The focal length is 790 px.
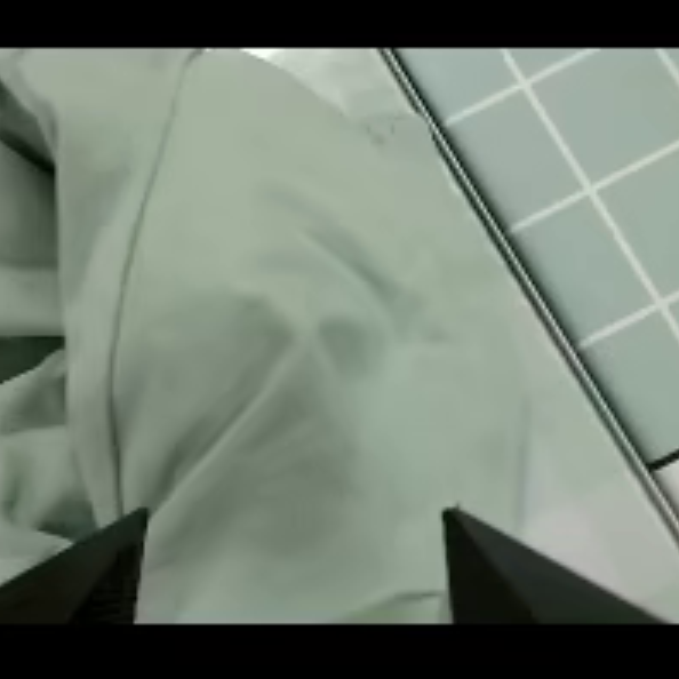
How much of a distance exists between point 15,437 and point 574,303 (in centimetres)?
22.7

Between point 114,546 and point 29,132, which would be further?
point 29,132

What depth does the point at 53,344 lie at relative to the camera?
321mm

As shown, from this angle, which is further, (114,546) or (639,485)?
(639,485)

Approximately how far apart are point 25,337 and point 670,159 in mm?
270

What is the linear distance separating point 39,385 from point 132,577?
15.7cm

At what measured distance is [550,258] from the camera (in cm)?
32.0

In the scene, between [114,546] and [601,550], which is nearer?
[114,546]

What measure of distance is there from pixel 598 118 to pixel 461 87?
56mm

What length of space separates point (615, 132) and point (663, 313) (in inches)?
2.98

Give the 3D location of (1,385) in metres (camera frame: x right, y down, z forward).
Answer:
(-0.136, 0.018, 0.308)

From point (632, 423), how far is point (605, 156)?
10.7 centimetres

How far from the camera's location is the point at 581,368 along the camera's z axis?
1.063 feet

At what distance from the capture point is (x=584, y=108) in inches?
13.01

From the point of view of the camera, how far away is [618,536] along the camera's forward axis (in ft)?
0.992

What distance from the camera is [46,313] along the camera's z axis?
12.52 inches

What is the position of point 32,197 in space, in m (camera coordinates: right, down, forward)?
(-0.130, -0.061, 0.330)

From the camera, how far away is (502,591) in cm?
15.7

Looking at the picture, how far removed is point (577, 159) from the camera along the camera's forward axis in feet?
1.071

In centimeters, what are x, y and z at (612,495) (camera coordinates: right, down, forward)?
(10.5, 6.0, 30.9)

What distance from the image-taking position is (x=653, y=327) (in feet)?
1.034
